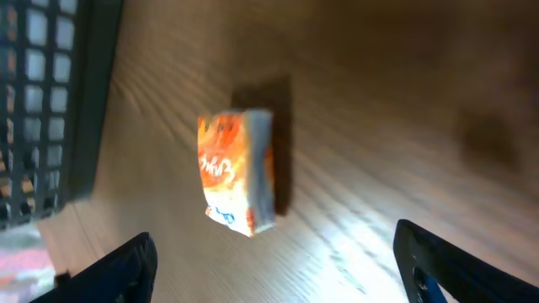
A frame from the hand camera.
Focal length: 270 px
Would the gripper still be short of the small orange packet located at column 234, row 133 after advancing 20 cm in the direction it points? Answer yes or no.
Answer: No
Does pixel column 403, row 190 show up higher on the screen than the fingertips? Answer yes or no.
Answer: Yes
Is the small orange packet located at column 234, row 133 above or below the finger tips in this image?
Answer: Above
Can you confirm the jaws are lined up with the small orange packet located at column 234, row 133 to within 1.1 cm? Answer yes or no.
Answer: No
